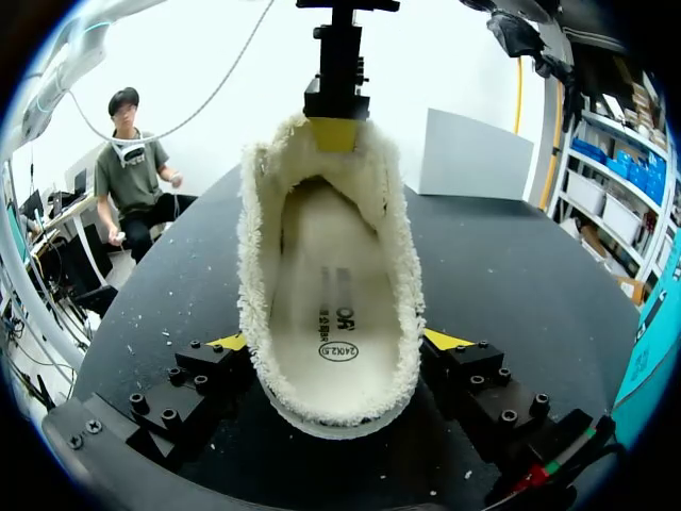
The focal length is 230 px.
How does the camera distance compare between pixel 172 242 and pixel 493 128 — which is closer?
pixel 172 242

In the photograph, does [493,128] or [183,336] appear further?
[493,128]

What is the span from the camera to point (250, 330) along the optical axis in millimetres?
75

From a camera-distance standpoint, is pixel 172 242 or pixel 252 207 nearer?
pixel 252 207

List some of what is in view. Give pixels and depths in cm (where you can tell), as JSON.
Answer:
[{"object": "shoe", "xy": [330, 308], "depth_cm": 11.3}, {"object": "printed insole", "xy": [326, 281]}]

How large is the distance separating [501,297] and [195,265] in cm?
27.6

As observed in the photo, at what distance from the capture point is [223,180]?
42.5 cm

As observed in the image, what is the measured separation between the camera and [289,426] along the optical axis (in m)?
0.082

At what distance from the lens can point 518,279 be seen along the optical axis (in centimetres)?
16.8

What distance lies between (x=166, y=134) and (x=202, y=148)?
1.180 feet

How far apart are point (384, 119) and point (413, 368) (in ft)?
1.578

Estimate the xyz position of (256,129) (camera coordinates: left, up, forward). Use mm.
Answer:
(563, 821, 1249)

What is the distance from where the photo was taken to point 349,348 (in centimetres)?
9.4

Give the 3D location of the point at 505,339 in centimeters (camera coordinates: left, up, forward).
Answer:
(-11.4, -6.0, 11.8)

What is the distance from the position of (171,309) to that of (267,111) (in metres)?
1.472

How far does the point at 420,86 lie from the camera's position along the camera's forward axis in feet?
3.844

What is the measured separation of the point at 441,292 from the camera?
16.0 centimetres

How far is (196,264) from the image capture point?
18.2cm
